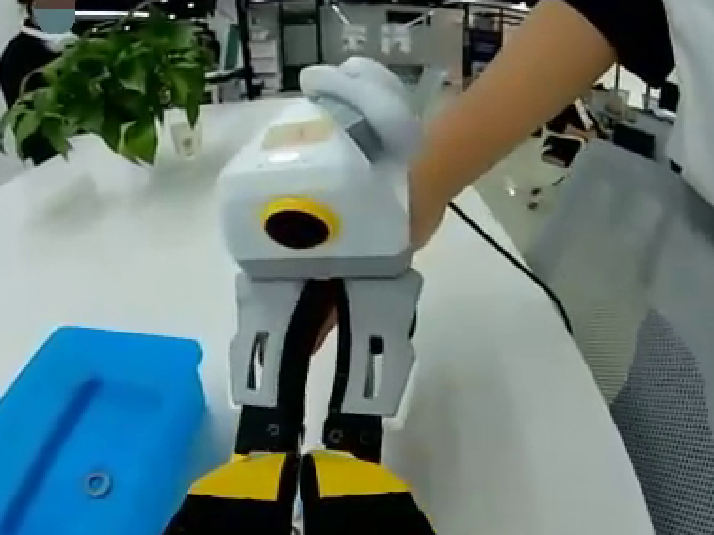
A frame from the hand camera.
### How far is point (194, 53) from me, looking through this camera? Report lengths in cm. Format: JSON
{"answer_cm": 56.6}

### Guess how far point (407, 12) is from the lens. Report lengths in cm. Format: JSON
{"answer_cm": 490.9}

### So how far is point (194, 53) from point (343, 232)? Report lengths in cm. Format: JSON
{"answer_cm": 61.2}

